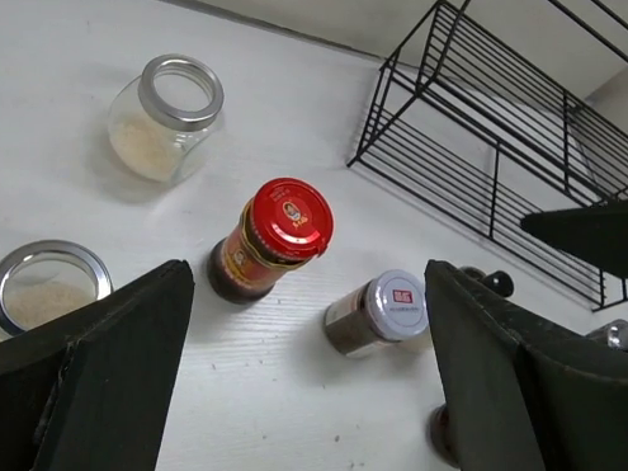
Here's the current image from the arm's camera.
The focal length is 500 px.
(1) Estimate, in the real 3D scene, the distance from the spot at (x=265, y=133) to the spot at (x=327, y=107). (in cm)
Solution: 10.7
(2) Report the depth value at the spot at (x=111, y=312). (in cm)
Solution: 10.1
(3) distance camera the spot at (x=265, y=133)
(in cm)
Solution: 56.4
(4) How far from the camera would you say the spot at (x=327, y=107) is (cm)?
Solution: 62.7
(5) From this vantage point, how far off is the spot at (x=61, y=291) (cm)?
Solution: 39.9
